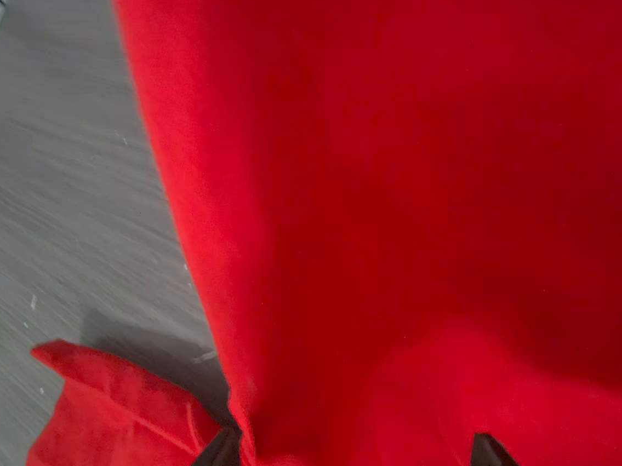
Which is nearer to us in this shot, pixel <106, 308> or pixel <77, 168>?
a: pixel <77, 168>
b: pixel <106, 308>
Answer:
b
Which is nearer to us in this shot, pixel <199, 423> or pixel <118, 194>?
a: pixel <118, 194>
b: pixel <199, 423>
Answer:
b
Which is nearer to us in this shot, pixel <183, 390> or pixel <119, 232>?
a: pixel <183, 390>
b: pixel <119, 232>
Answer:
a
At what distance from the camera does pixel <163, 242> appear?
a: 26.8 cm
b: 41.2 cm
Answer:
a
